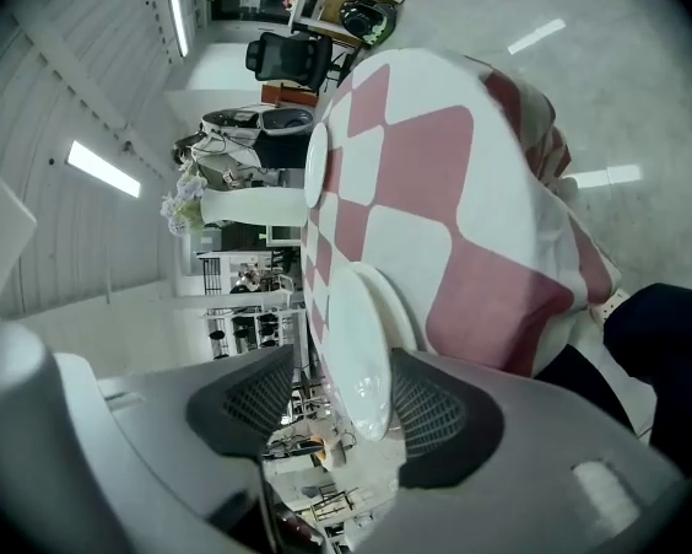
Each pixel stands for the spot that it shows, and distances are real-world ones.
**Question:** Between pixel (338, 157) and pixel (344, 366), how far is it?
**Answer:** 25.8 centimeters

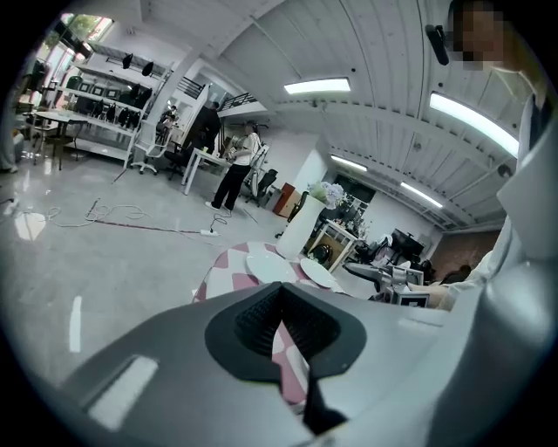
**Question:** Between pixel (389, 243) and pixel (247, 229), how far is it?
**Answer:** 335.0 centimeters

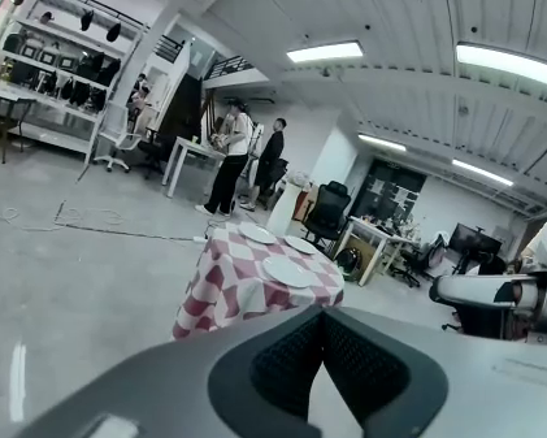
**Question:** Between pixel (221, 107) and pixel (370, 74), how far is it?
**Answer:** 513.1 centimeters

